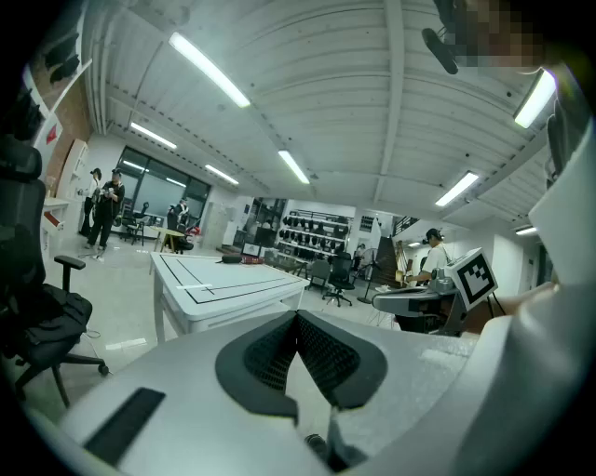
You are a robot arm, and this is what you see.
Camera-to-point (425, 218) range? Roughly is fine. Reply in plain English.
Answer: I'd estimate 11 feet.
Does the photo show a white table? Answer yes or no.
Answer: Yes
